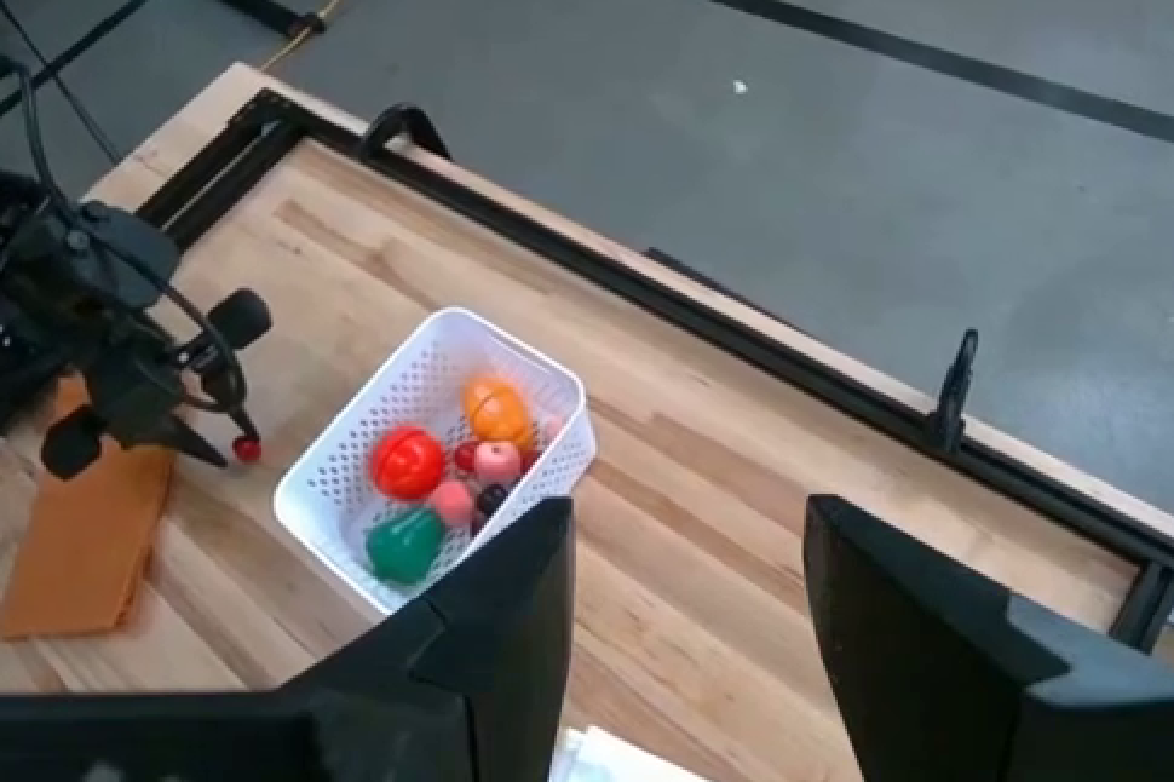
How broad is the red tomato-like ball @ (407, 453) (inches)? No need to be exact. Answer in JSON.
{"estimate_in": 2}
